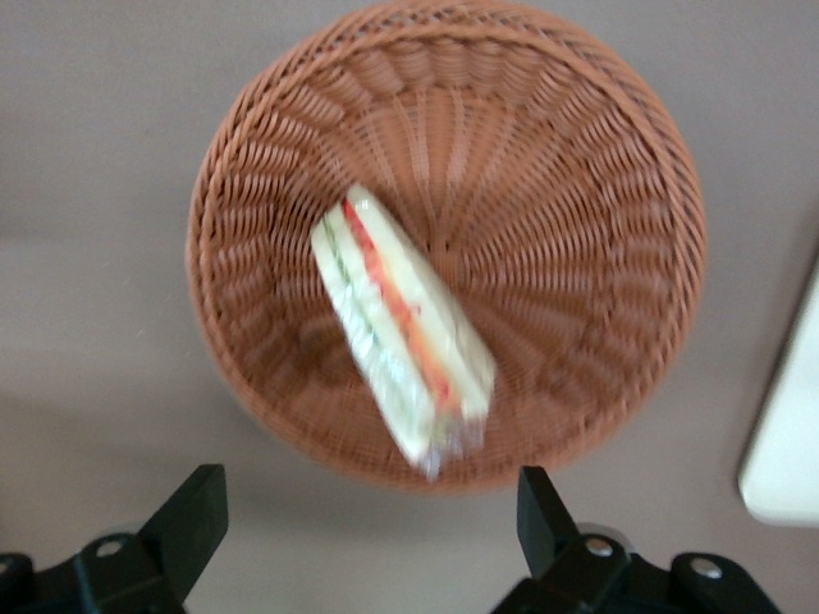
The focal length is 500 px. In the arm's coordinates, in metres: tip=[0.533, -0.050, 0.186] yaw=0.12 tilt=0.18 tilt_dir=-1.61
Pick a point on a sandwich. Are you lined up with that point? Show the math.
Sandwich: at (402, 333)
Where the gripper would land: (392, 359)
Offset right in the picture ≈ 0.005 m
Offset up in the picture ≈ 0.010 m
Picture right, in the arm's axes = (cos(yaw), sin(yaw)) = (cos(0.12), sin(0.12)) = (0.993, 0.120)
Picture up, in the arm's axes = (-sin(yaw), cos(yaw)) = (-0.120, 0.993)
Move = offset right × picture right + offset up × picture up = 0.005 × (0.993, 0.120) + 0.010 × (-0.120, 0.993) = (0.004, 0.011) m
New position = tip + move = (0.533, -0.050) + (0.004, 0.011) = (0.537, -0.039) m
Distance to move = √(0.004² + 0.011²) = 0.012 m
Lined up (within 0.02 m)? 0.012 < 0.02, so yes
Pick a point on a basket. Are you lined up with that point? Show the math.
Basket: at (576, 154)
Where the gripper would land: (392, 359)
Offset right in the picture ≈ 0.105 m
Offset up in the picture ≈ 0.094 m
Picture right, in the arm's axes = (cos(yaw), sin(yaw)) = (cos(0.12), sin(0.12)) = (0.993, 0.120)
Picture up, in the arm's axes = (-sin(yaw), cos(yaw)) = (-0.120, 0.993)
Move = offset right × picture right + offset up × picture up = 0.105 × (0.993, 0.120) + 0.094 × (-0.120, 0.993) = (0.093, 0.106) m
New position = tip + move = (0.533, -0.050) + (0.093, 0.106) = (0.626, 0.056) m
Distance to move = √(0.093² + 0.106²) = 0.141 m
Lined up (within 0.02 m)? 0.141 ≥ 0.02, so no
